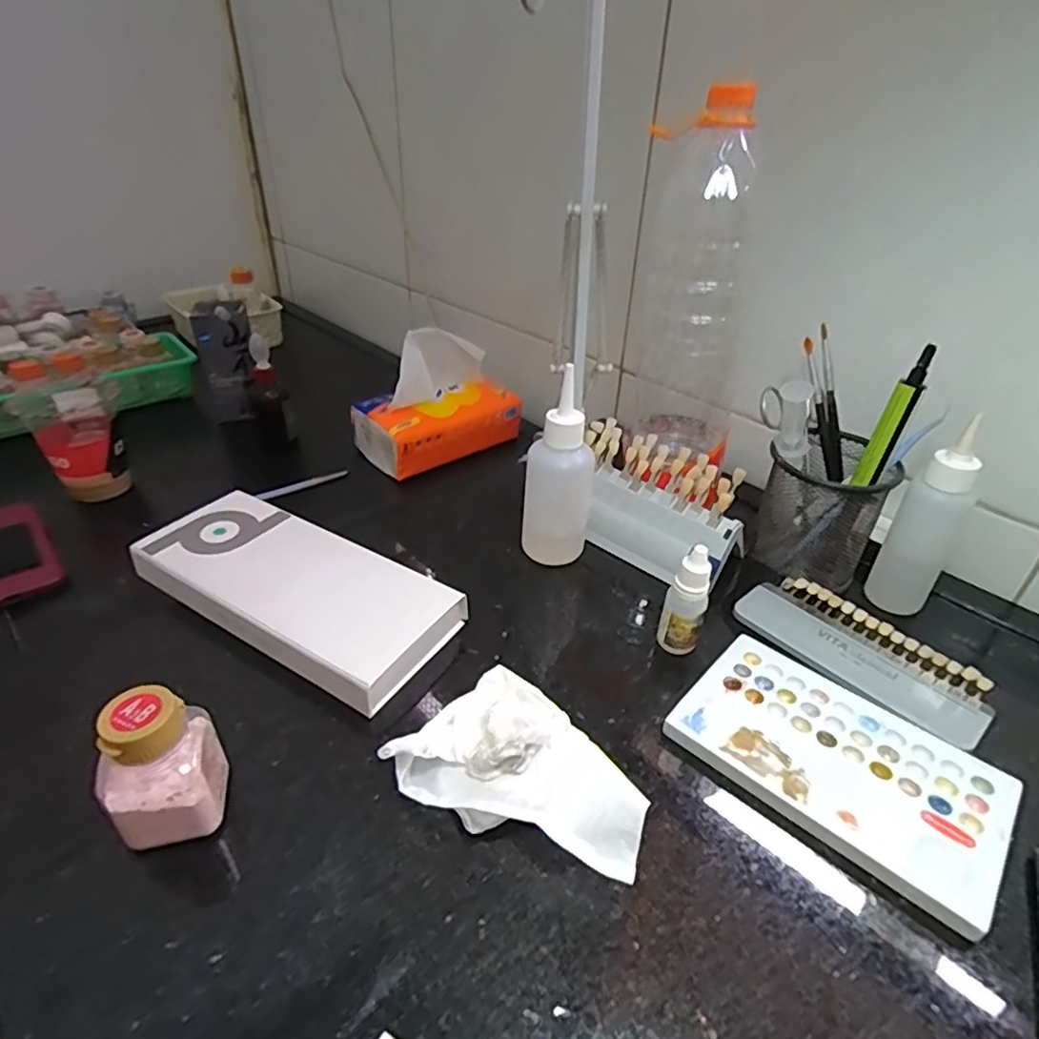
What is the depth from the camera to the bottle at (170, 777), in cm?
28.0
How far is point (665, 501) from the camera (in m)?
0.430
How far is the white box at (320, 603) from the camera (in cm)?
40.8
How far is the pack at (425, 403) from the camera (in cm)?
71.4
